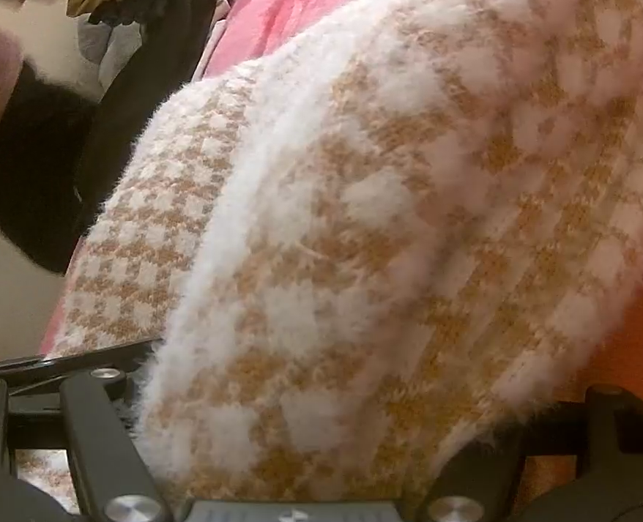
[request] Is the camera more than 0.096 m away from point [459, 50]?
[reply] no
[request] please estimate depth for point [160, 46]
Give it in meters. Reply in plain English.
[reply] Along the camera's viewing axis, point [160, 46] is 0.523 m out.
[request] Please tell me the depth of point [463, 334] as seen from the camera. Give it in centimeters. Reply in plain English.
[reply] Point [463, 334] appears at a camera distance of 7.7 cm.
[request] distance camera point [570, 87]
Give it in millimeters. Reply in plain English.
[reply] The z-distance from the camera to point [570, 87] is 77 mm.
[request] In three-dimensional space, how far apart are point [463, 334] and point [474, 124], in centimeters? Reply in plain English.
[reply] Point [463, 334] and point [474, 124] sit about 3.0 cm from each other.
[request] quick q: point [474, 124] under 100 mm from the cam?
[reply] yes
